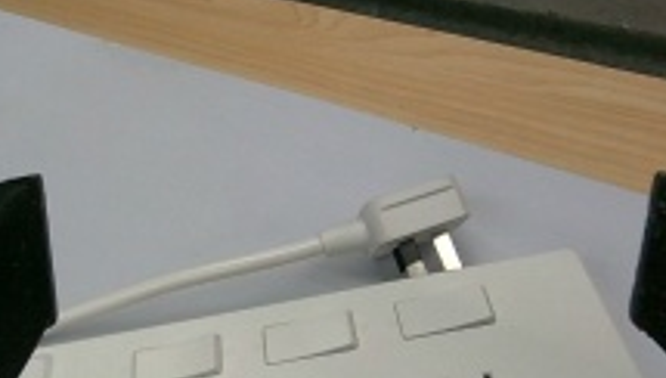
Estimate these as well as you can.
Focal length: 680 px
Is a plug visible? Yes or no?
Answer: Yes.
